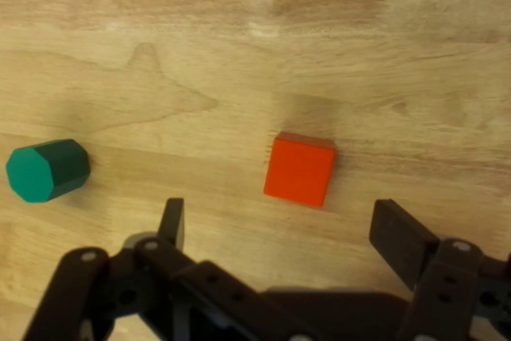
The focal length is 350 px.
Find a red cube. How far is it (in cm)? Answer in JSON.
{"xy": [300, 172], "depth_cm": 18.7}
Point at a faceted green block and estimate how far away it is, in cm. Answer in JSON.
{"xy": [43, 171], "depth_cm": 22.5}
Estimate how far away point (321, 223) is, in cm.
21.9
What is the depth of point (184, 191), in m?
0.24
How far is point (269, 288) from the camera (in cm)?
24.0
